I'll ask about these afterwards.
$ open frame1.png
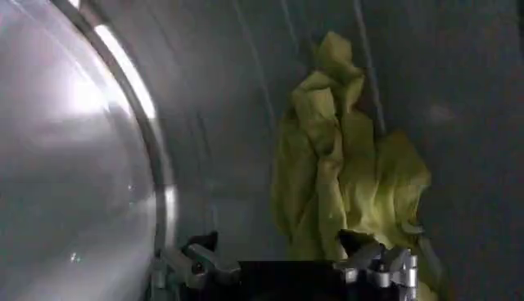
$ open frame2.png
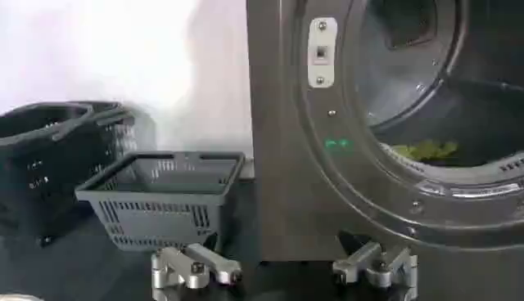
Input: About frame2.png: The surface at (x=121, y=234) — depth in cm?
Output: 46.0 cm
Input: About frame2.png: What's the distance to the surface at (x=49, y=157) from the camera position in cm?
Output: 47.3 cm
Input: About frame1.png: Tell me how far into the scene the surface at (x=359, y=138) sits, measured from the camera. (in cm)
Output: 21.5 cm
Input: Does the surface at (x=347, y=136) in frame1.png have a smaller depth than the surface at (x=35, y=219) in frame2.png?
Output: yes
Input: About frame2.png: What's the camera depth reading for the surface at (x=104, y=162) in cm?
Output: 59.4 cm
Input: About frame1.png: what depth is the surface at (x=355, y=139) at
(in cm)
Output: 21.5 cm
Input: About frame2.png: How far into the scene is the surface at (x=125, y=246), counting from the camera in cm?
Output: 47.1 cm
